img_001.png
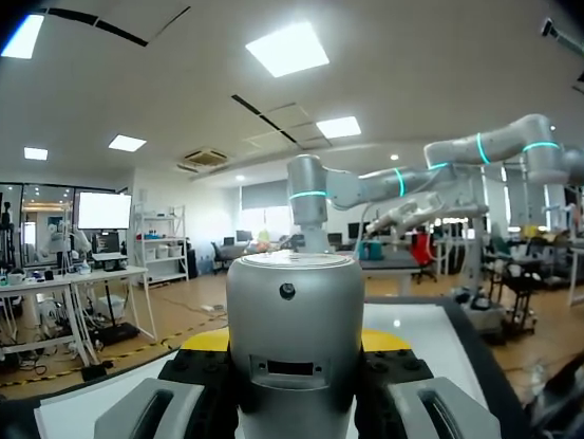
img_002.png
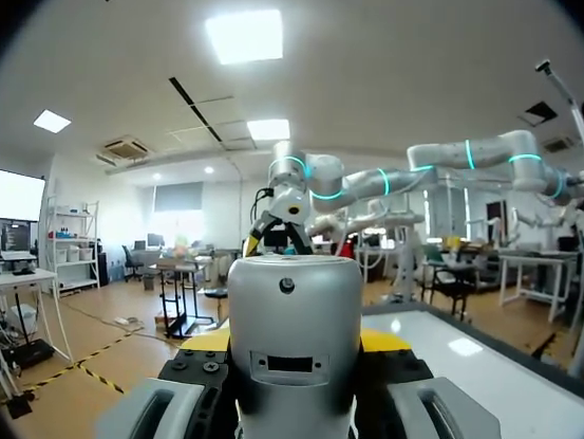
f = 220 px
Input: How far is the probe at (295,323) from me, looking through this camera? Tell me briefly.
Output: It's roughly 0.2ft from the lens.
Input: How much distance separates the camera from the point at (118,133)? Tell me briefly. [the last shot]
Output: 8.3ft, roughly.
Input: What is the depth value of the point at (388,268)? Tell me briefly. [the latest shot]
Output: Roughly 15.0ft from the viewpoint.
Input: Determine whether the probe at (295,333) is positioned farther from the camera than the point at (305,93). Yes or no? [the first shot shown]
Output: No
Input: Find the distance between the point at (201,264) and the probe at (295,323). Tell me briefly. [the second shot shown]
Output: 7.5ft
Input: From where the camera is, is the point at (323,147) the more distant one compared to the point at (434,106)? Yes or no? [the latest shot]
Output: Yes
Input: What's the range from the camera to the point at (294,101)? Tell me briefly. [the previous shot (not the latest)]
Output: That's 8.4ft.
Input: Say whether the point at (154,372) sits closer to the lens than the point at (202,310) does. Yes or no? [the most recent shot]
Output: Yes
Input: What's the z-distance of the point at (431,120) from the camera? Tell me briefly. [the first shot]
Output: The point at (431,120) sits about 8.8ft away.
